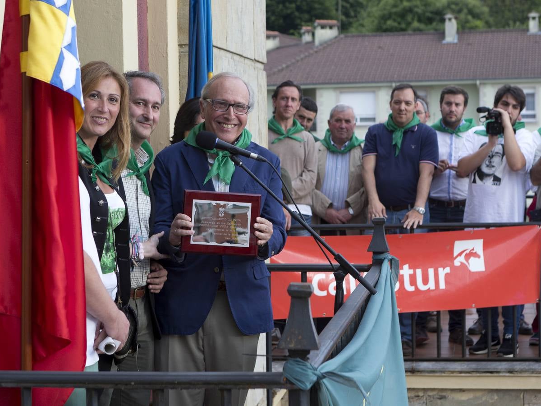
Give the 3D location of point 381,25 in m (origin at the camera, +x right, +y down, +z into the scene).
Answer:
(7.74, -12.45, 55.49)

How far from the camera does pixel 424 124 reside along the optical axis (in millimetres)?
6848

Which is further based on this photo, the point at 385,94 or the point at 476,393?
the point at 385,94

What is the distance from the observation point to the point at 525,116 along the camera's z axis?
39.4 metres

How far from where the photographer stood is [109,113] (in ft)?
10.5

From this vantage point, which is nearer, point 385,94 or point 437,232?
point 437,232

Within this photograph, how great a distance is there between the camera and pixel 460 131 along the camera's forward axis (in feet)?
24.5

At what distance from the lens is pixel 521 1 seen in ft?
203

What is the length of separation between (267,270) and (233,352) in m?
0.46

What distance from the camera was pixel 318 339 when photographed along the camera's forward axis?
218 cm

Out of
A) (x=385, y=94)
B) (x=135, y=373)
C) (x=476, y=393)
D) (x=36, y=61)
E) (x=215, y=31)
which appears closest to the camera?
(x=135, y=373)

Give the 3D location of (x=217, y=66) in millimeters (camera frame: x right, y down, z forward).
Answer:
(-365, -929, 5417)

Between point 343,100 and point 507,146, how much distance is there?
1363 inches

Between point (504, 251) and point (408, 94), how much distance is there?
153 centimetres

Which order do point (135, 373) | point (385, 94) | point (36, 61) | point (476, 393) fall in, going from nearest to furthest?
point (135, 373) < point (36, 61) < point (476, 393) < point (385, 94)

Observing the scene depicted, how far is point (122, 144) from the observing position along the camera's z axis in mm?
3299

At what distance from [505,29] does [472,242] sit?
39.9m

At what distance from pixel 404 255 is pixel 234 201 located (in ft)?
11.5

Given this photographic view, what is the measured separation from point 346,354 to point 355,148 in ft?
17.2

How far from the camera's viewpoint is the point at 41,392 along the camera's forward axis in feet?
8.78

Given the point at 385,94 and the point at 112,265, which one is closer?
the point at 112,265

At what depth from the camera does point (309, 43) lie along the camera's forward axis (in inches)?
1886

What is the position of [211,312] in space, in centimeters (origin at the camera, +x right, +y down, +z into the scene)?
(-27, 51, 367)
